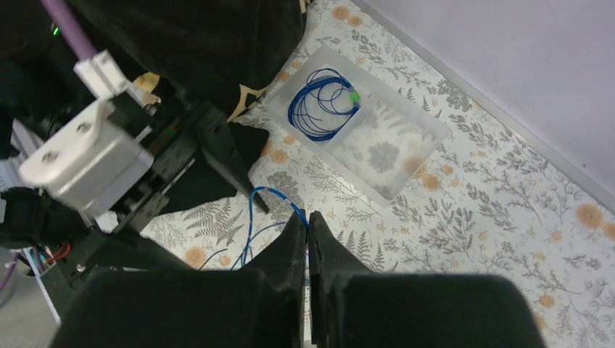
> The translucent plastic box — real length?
It's about 304 millimeters long.
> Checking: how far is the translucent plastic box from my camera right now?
Close to 586 millimeters.
